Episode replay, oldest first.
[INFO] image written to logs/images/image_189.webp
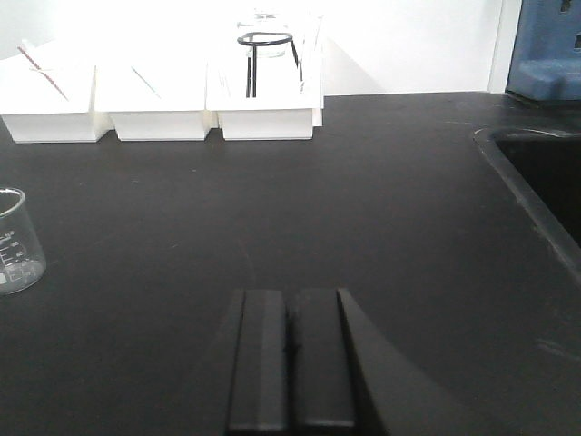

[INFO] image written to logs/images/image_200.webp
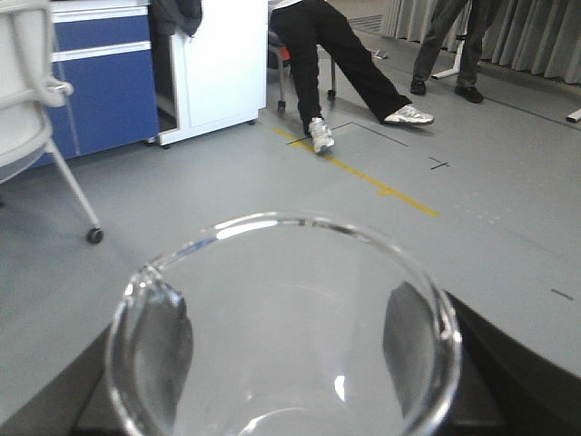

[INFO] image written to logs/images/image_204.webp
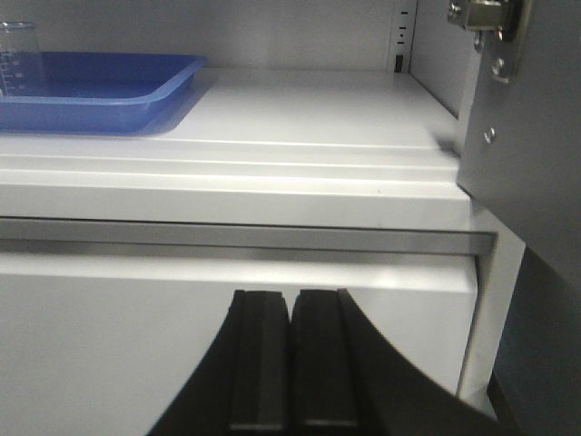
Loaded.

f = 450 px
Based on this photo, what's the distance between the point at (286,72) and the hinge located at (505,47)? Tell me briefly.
Roughly 429 millimeters.

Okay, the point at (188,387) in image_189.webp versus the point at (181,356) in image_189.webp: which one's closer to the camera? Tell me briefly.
Closer: the point at (188,387) in image_189.webp

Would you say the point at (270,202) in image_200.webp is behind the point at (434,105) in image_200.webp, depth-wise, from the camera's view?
No.

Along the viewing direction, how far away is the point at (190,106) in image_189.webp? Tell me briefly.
About 640 millimeters.

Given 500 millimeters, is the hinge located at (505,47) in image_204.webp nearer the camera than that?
Yes.

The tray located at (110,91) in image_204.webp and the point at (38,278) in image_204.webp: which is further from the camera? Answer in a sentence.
My answer is the tray located at (110,91) in image_204.webp.

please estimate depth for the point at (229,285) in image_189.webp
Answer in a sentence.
The point at (229,285) in image_189.webp sits about 390 millimeters away.

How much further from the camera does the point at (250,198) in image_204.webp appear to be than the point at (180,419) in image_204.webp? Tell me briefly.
Close to 219 millimeters.

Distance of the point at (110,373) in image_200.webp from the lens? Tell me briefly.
85 millimeters from the camera.

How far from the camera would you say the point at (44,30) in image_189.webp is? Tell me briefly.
817 millimeters from the camera.

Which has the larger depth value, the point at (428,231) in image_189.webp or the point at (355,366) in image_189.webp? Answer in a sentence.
The point at (428,231) in image_189.webp is further.

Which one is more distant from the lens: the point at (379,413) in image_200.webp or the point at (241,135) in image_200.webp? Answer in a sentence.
The farther one is the point at (241,135) in image_200.webp.

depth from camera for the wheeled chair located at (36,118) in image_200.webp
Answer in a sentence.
The wheeled chair located at (36,118) in image_200.webp sits about 1406 millimeters away.

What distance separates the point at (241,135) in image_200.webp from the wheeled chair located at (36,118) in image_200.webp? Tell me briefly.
About 1262 millimeters.

